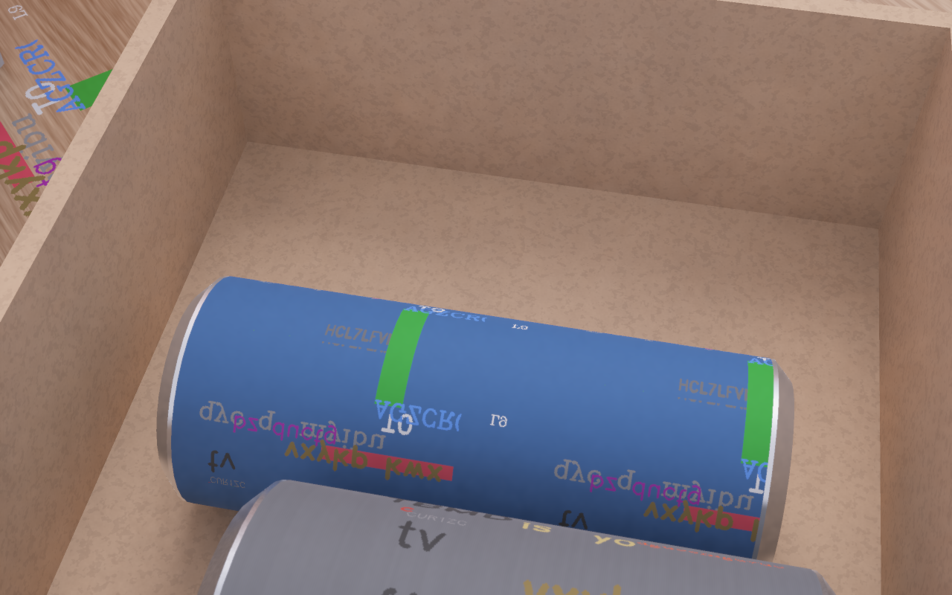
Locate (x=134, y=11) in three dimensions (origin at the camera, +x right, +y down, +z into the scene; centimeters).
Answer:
(-11.6, -9.7, 43.5)

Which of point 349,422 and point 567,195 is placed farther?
point 567,195

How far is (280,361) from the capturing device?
273 millimetres

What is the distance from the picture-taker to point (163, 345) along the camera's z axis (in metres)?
0.34

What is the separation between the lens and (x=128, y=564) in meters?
0.30

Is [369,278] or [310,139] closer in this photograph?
[369,278]

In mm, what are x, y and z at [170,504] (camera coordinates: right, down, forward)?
(-74, 50, 310)

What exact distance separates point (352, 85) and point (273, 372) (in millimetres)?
120

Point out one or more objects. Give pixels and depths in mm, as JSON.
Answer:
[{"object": "can", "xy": [474, 416], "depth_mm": 266}]

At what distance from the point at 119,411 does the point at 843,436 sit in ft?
0.59

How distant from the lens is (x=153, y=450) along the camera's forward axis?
0.32 meters

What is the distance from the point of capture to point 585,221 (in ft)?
1.21

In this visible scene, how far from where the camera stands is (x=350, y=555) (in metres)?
0.22

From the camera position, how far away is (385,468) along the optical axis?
26.9cm

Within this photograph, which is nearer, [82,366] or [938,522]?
[938,522]

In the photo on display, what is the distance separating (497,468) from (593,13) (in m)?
0.13

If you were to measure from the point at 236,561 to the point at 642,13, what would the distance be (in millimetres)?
179

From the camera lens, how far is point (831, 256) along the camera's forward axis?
0.36 meters
